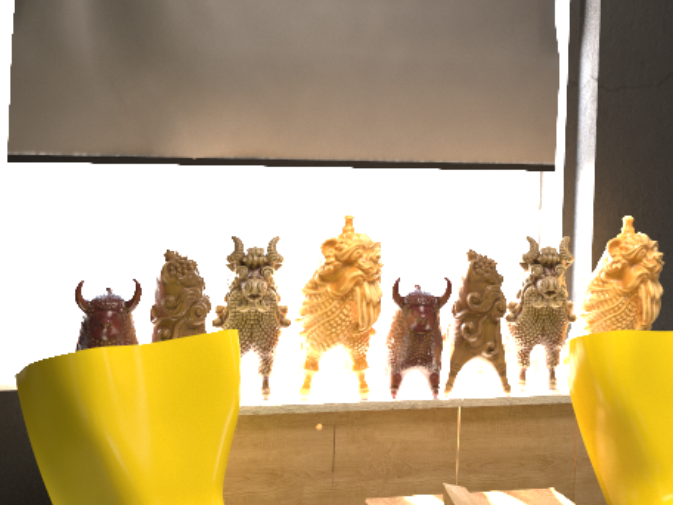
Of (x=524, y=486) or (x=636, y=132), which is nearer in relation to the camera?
(x=524, y=486)

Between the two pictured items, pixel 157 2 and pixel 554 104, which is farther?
pixel 554 104

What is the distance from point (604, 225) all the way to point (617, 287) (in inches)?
20.6

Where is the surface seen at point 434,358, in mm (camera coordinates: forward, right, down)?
(4719, 351, 370)

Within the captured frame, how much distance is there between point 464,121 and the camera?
17.4 feet

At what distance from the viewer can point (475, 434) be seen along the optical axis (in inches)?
190

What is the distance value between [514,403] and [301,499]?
2.69 ft

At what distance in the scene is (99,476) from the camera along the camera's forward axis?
3738mm

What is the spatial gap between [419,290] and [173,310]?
34.0 inches

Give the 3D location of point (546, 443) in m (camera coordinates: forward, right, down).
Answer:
(4.90, 0.78, 0.70)

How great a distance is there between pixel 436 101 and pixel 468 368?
1.07m

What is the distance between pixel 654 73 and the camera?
521 cm

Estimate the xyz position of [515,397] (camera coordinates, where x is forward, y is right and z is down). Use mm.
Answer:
(4807, 652, 522)

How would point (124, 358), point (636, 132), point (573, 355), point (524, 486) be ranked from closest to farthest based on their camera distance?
point (124, 358) → point (573, 355) → point (524, 486) → point (636, 132)

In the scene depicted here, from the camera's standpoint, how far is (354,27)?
5.16 meters

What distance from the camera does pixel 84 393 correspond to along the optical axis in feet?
12.1

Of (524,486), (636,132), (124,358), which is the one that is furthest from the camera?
(636,132)

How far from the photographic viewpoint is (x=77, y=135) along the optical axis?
5.01 meters

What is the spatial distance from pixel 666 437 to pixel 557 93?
1725 mm

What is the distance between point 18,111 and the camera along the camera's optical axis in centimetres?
496

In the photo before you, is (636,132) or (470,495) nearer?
(470,495)

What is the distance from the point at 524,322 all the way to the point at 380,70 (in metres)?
1.17

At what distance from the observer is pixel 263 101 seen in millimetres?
5118
